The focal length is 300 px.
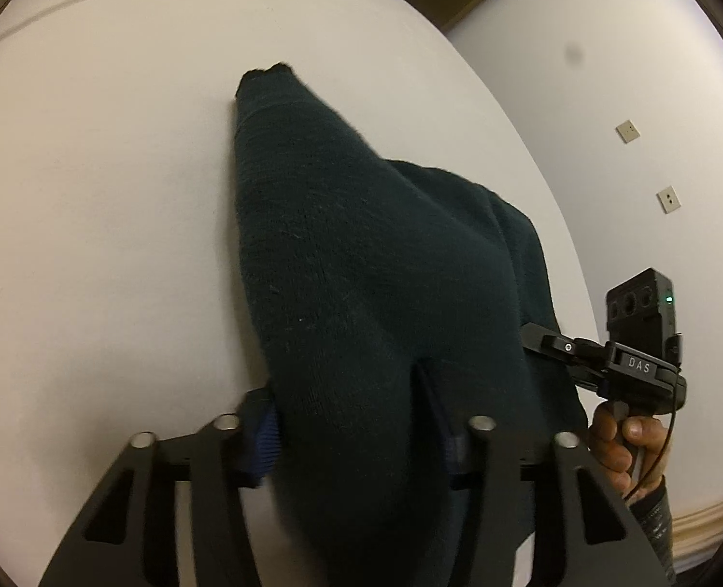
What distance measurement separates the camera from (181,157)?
101 millimetres

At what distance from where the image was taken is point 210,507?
0.045 meters

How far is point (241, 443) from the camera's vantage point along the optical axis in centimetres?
6.9

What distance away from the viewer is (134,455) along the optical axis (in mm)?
53

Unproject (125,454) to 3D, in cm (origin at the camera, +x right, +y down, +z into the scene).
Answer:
(-6.3, 4.4, 5.2)

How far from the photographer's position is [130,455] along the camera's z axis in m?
0.053

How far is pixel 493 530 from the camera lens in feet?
0.132

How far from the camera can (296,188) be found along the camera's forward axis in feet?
0.351

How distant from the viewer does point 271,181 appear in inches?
4.22

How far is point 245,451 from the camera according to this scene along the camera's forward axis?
0.221 feet
